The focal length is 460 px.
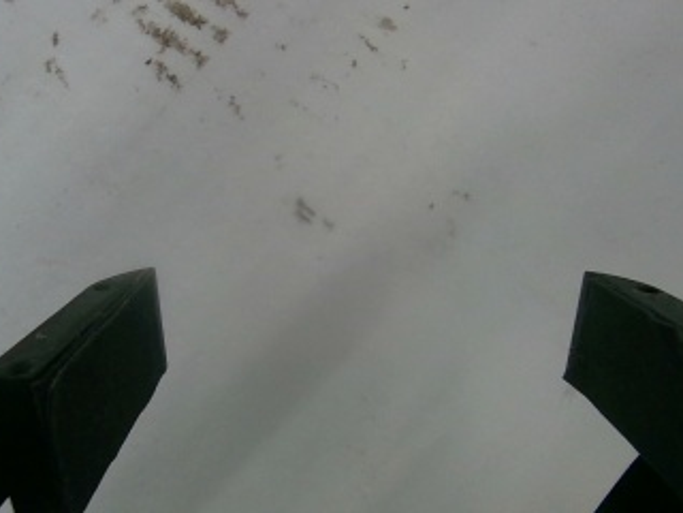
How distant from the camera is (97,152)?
0.510 feet

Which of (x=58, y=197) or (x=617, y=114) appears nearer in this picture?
(x=58, y=197)

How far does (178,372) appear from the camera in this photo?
161 mm

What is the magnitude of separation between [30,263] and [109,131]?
53 millimetres

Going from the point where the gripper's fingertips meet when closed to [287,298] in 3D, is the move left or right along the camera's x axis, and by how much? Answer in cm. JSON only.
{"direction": "left", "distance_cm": 2.4}

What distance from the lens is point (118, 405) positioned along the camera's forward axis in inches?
3.05

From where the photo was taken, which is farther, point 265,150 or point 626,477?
point 626,477

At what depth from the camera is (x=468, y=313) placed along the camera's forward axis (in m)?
0.18

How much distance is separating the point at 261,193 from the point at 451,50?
88mm

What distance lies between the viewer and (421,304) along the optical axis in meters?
0.17

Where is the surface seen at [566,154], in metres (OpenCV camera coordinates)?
(0.086, -0.039, 0.181)

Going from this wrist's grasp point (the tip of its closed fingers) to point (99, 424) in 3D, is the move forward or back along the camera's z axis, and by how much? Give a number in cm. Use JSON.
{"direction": "back", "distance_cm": 4.3}

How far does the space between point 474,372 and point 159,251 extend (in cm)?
12.4

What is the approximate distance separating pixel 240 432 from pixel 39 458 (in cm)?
11.1

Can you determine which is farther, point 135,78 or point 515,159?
point 515,159

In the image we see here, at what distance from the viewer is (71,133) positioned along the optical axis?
0.505 ft

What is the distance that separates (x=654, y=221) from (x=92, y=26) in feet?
0.72

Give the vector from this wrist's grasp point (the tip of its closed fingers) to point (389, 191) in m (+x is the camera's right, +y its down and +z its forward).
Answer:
(0.014, -0.031, 0.057)

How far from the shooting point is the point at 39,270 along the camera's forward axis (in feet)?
0.50

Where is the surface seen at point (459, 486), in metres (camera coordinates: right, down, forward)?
(0.045, 0.087, 0.177)

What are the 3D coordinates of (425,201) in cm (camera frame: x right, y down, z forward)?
(3.1, -2.0, 17.3)

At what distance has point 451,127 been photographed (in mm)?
174

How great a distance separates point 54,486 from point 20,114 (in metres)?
0.14

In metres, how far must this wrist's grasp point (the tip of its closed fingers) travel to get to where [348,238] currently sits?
0.06

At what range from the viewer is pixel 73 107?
0.15 meters
